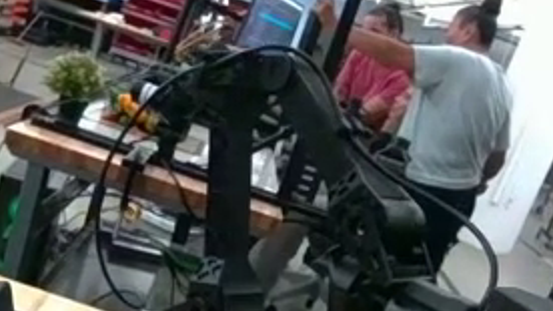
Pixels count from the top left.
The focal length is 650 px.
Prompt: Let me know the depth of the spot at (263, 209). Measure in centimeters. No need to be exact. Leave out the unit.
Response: 160

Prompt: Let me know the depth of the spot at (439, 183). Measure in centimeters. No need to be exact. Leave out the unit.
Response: 246

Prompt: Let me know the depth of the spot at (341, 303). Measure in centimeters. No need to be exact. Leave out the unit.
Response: 63

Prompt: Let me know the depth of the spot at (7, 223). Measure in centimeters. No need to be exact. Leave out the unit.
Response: 203

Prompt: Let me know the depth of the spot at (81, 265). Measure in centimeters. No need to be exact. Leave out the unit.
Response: 259

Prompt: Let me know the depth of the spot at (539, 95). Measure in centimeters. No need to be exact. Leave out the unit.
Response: 510

